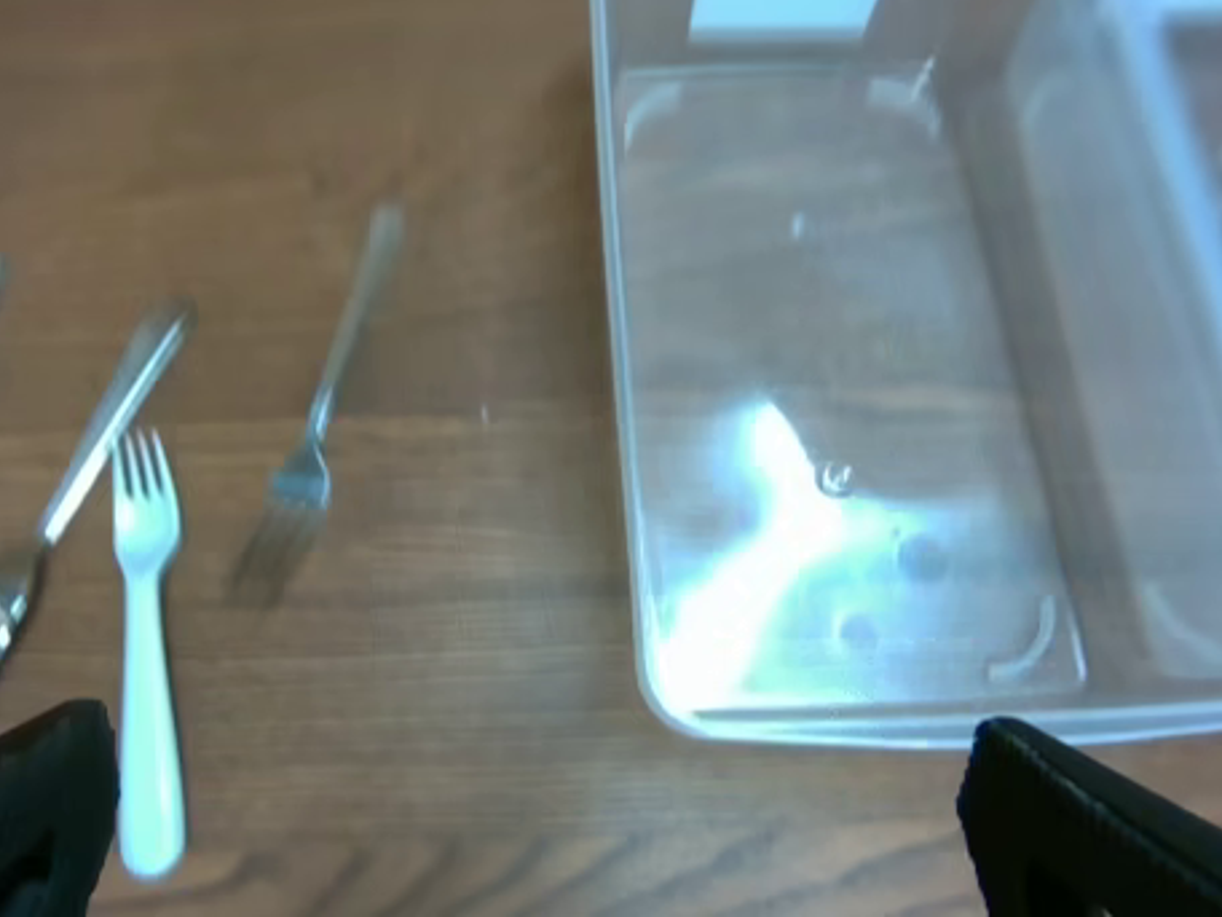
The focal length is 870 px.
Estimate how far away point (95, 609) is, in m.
0.328
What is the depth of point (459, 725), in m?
0.311
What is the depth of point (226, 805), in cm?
30.3
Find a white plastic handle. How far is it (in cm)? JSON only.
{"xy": [151, 781], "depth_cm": 30.3}
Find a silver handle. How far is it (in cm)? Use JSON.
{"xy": [162, 328], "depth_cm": 37.0}
